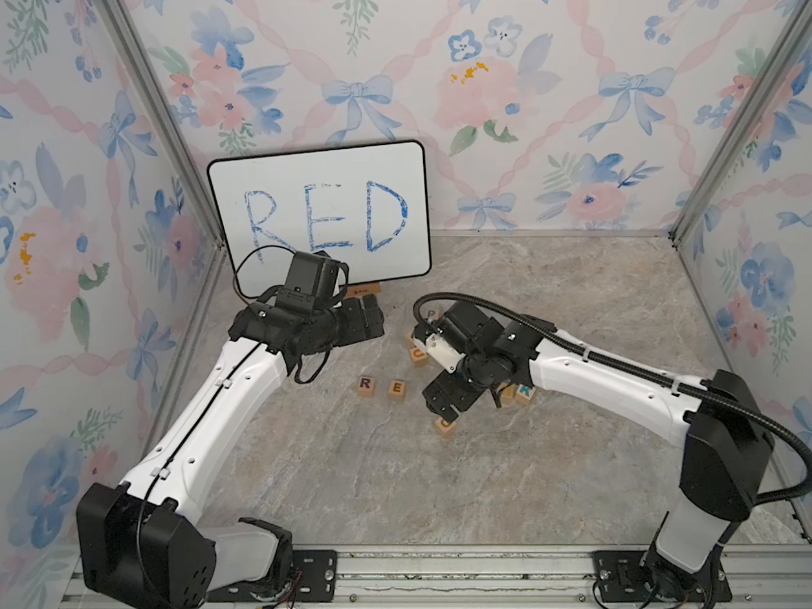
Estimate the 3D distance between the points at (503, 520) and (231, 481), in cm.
47.9
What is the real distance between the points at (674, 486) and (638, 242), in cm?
60.7
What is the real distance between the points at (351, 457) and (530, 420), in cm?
34.5
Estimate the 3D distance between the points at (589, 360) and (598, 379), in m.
0.024
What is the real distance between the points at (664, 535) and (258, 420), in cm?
69.7
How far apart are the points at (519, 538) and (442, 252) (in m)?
0.658
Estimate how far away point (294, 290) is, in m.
0.601
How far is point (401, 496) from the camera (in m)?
0.839
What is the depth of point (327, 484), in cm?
84.8
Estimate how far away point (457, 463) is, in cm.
87.4
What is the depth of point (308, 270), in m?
0.600
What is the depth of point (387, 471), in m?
0.867
